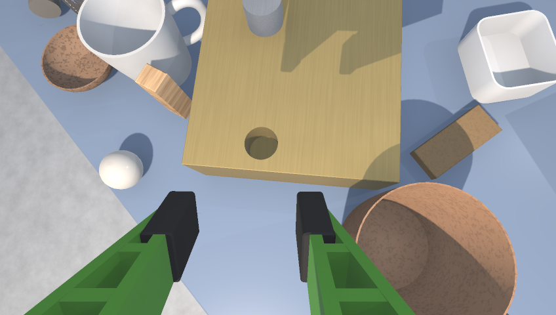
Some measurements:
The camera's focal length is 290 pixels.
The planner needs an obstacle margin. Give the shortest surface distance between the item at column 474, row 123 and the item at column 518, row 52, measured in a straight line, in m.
0.011
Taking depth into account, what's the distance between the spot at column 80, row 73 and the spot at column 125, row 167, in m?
0.150
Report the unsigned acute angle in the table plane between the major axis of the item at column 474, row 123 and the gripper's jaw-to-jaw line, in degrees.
35
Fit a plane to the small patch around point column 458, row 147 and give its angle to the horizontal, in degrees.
0
